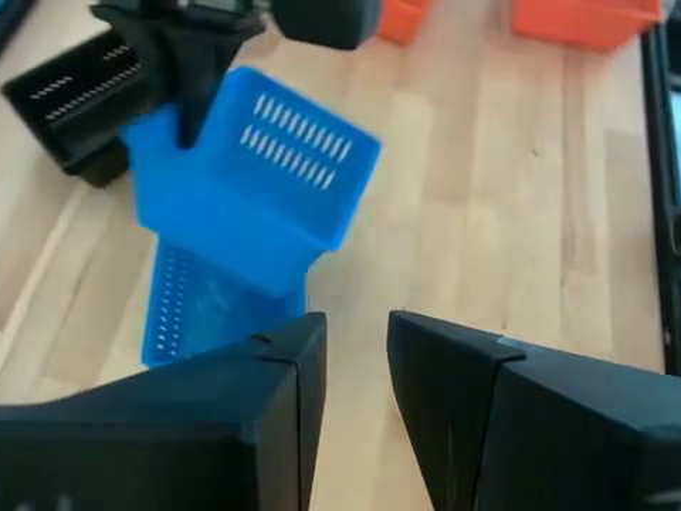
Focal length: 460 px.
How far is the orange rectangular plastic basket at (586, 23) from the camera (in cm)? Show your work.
Actual size ≈ 15.8 cm
Edges: (514, 25), (650, 25)
Apparent size = 650 − 514 = 136 px
Distance = focal length × actual size ÷ apparent size = 460 × 15.8 ÷ 136 = 53.4 cm
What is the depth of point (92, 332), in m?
0.405
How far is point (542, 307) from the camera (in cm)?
44.7
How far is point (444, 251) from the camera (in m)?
0.461
